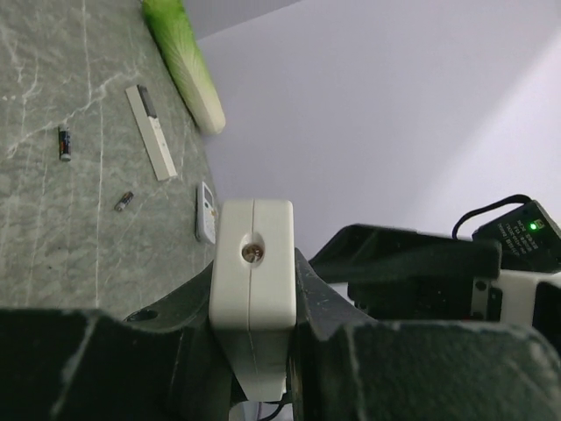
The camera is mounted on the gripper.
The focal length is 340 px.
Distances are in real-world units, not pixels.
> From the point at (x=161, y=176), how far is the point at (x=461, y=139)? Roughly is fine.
The distance is about 0.67 m.
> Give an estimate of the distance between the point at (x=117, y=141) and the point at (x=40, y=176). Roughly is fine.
Somewhere around 0.16 m.
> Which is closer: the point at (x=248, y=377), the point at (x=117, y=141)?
It's the point at (x=248, y=377).
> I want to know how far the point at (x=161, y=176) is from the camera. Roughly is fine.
It's roughly 0.56 m from the lens.
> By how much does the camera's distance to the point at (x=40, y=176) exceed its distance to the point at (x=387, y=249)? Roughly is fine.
The point at (x=40, y=176) is farther by 0.10 m.
